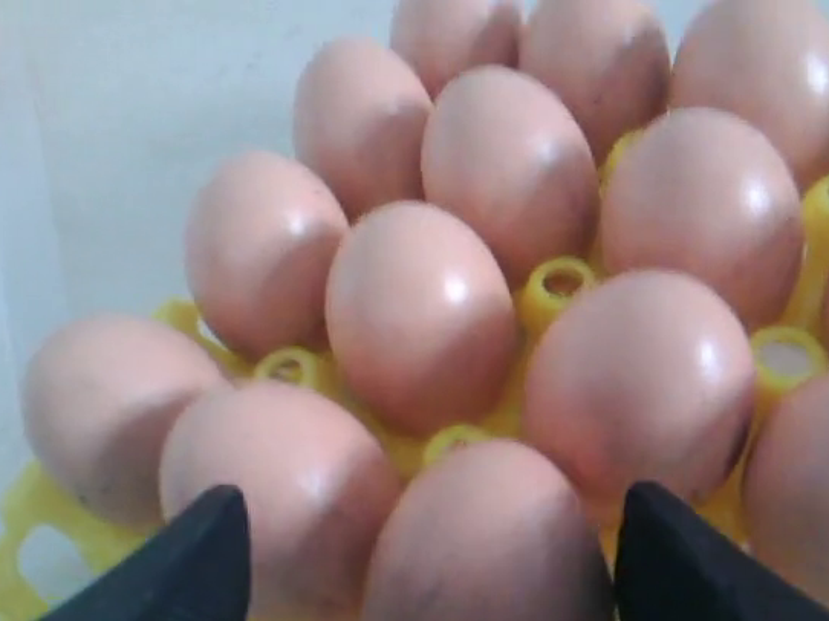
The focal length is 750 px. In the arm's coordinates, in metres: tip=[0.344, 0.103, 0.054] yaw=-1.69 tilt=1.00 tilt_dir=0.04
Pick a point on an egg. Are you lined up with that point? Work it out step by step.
Egg: pixel (485, 612)
Where the gripper would land if lowered vertically: (433, 534)
Gap right in the picture ≈ 0.009 m
Gap up in the picture ≈ -0.014 m
Picture right, in the arm's axes = (cos(yaw), sin(yaw)) = (cos(-1.69), sin(-1.69)) = (-0.119, -0.993)
Picture up, in the arm's axes = (-sin(yaw), cos(yaw)) = (0.993, -0.119)
Move = gap right * picture right + gap up * picture up = 0.009 * (-0.119, -0.993) + (-0.014) * (0.993, -0.119) = (-0.015, -0.007) m
Target = tip + move = (0.344, 0.103) + (-0.015, -0.007) = (0.329, 0.096) m
Distance to move = sqrt((-0.015)^2 + (-0.007)^2) = 0.017 m
Lined up (within 0.02 m)? 0.017 < 0.02, so yes
